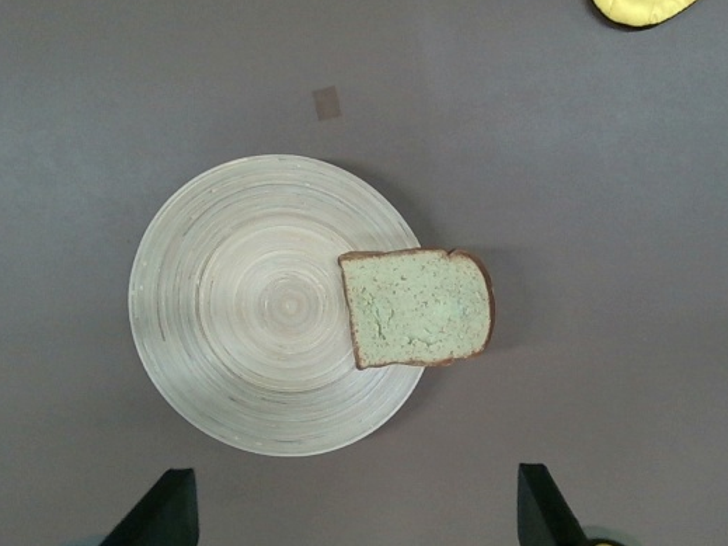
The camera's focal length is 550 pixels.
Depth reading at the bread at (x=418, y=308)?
That's 50.3 cm.
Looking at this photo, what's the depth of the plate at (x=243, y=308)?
Roughly 56.8 cm.
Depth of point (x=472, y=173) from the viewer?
Close to 53.0 cm.
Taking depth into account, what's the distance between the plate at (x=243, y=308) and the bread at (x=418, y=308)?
Estimated: 18.7 cm.
